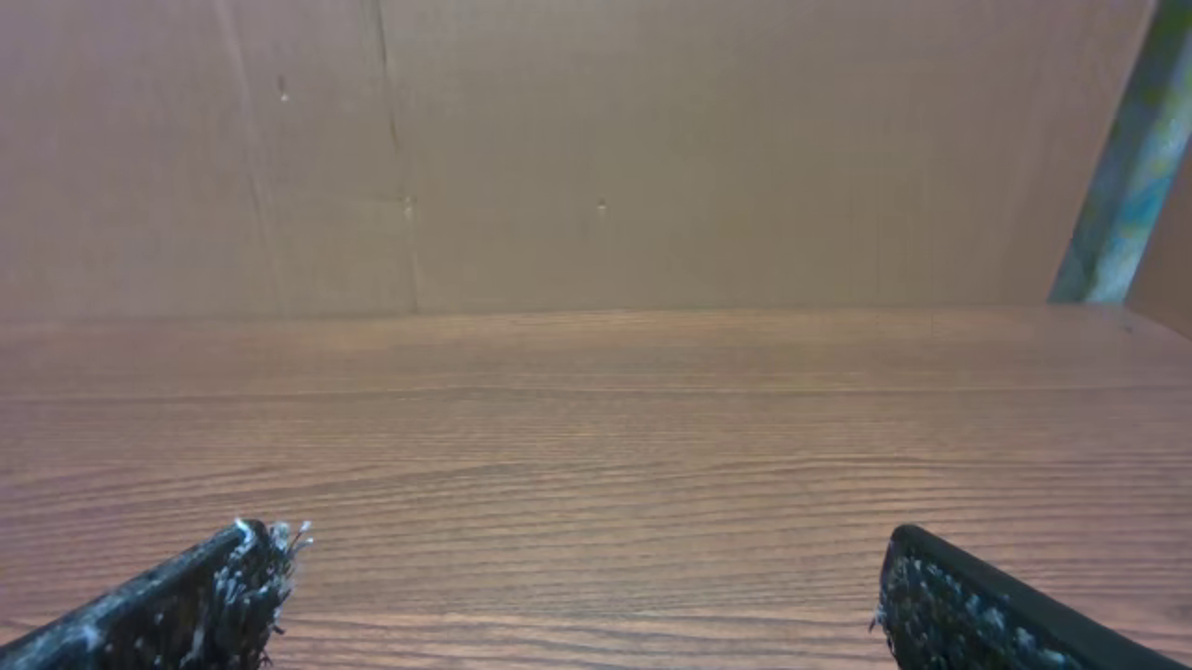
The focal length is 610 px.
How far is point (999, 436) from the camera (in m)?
0.422
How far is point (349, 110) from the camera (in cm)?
56.0
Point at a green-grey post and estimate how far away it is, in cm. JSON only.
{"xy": [1127, 168], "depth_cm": 57.2}
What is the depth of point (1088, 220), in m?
0.591
